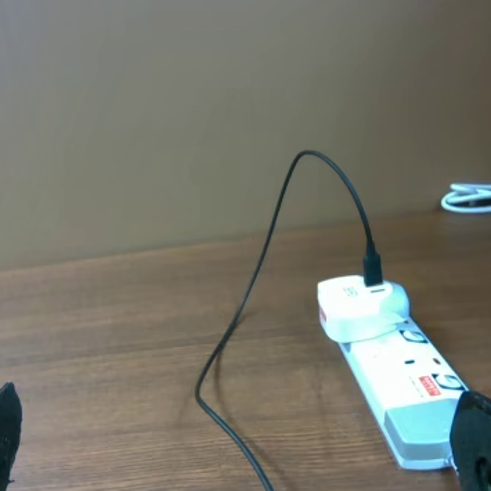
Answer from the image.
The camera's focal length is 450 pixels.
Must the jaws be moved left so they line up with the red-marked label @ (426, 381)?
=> No
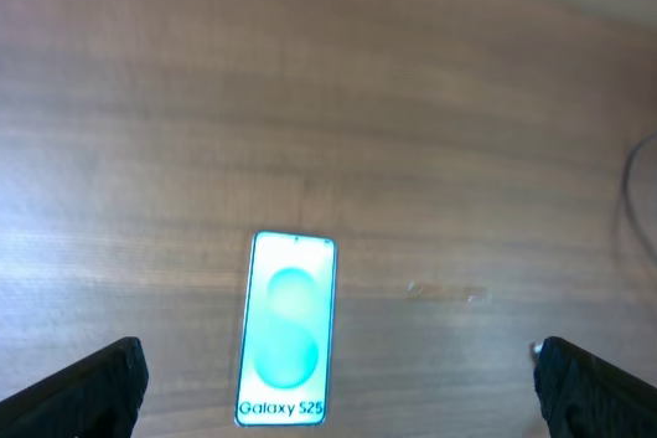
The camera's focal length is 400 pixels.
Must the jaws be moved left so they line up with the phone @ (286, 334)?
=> Yes
